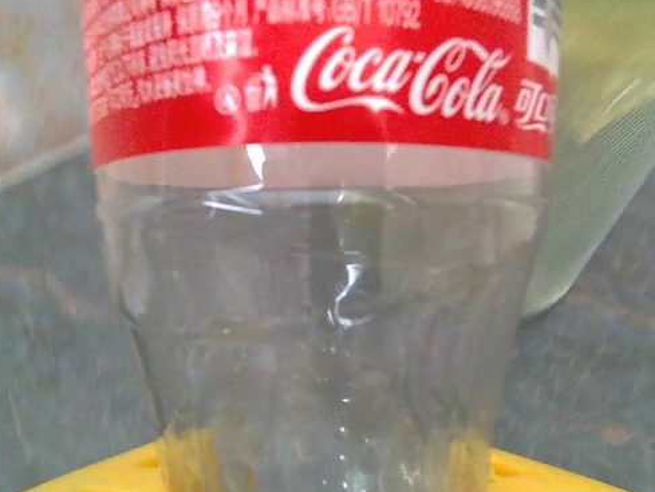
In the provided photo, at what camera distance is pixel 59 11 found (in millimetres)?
557

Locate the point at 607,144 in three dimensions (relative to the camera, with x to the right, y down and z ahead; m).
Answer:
(0.128, -0.047, 0.237)

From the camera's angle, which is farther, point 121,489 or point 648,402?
point 648,402

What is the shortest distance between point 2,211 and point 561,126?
1.656ft

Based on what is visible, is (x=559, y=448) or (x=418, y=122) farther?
(x=559, y=448)

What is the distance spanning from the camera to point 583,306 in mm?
408

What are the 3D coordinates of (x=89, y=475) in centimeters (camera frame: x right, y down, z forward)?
(-3.3, 3.1, 7.1)

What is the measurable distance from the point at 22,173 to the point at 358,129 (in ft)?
1.922

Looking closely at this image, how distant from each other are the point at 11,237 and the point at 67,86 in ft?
0.695

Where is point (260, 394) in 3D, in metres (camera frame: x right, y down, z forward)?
(-0.008, 0.017, 0.059)

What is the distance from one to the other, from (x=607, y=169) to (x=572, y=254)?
0.086 m

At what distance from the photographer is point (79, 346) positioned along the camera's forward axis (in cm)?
40.8

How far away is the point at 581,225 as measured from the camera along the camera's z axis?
0.977 ft

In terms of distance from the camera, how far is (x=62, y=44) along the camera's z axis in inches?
22.75

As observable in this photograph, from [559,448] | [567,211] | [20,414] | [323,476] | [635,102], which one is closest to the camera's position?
[323,476]

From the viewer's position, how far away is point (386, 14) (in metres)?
0.056

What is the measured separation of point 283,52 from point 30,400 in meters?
0.411

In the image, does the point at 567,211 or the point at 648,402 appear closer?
the point at 567,211

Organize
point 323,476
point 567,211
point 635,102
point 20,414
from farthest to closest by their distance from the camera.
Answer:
1. point 20,414
2. point 567,211
3. point 635,102
4. point 323,476

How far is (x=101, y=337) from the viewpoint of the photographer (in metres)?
0.413

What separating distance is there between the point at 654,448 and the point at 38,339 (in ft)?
1.500

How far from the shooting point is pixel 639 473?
12.83 inches

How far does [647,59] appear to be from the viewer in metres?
0.189
